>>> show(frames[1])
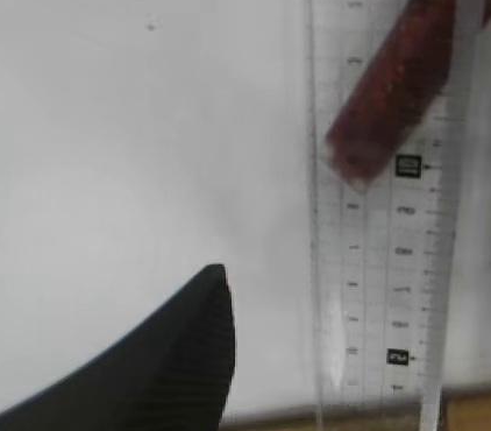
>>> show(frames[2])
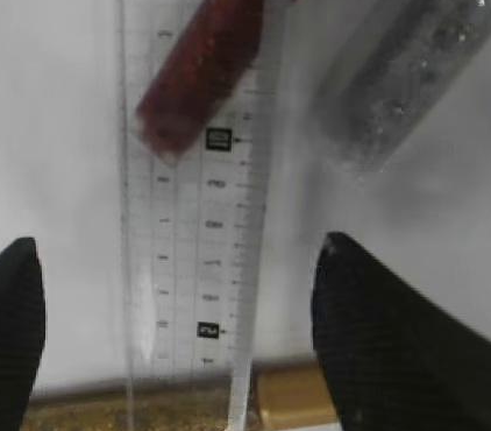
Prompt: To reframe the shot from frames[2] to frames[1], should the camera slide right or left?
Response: Left.

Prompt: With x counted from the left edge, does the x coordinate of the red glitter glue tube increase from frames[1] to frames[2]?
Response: No.

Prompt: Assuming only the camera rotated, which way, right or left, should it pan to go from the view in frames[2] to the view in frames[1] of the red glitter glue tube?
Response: Left.

